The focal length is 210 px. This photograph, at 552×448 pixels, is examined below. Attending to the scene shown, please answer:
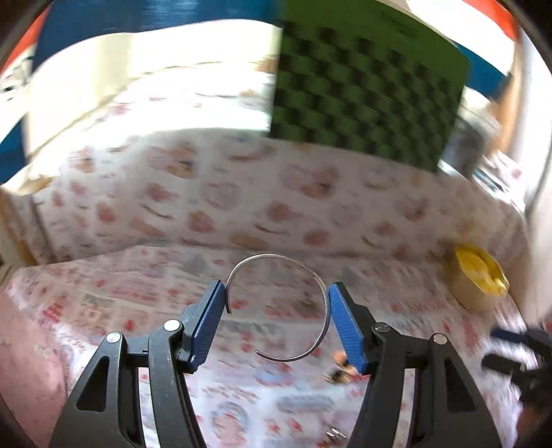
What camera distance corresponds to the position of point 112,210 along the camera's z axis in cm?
23.3

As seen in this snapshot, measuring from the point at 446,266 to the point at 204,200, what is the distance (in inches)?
15.33

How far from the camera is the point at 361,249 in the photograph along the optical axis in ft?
0.957

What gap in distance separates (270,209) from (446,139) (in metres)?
0.222

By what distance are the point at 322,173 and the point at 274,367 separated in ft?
0.656

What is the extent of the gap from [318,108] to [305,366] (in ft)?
0.758

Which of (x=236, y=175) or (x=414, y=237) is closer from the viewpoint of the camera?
(x=236, y=175)

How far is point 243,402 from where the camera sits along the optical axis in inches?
5.40

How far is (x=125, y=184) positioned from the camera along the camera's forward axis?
0.210 m

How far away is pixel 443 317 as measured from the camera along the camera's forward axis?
0.703ft

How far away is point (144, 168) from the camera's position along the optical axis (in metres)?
0.202

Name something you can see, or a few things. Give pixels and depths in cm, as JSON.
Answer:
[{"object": "green-and-black checkered foam panel", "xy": [366, 86], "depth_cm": 13.5}, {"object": "printed pink-and-white patterned cloth", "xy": [145, 221], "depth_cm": 24.5}]

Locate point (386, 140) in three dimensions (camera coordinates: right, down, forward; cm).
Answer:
(10.5, -8.4, 16.7)

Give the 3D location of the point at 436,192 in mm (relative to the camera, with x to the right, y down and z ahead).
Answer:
(223, -52, 226)

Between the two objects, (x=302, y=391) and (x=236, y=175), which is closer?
(x=302, y=391)

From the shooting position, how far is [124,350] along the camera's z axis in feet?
0.184

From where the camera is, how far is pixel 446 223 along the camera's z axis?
26.1 cm
